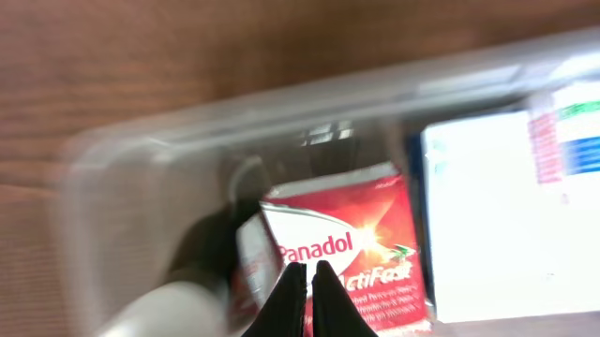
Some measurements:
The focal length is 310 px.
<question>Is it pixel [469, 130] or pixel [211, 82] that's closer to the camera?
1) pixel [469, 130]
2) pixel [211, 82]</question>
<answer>1</answer>
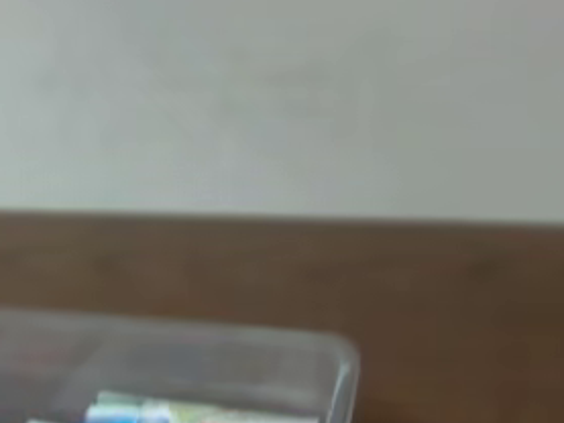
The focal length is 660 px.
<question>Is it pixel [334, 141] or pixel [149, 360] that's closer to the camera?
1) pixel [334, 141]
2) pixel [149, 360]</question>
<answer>2</answer>
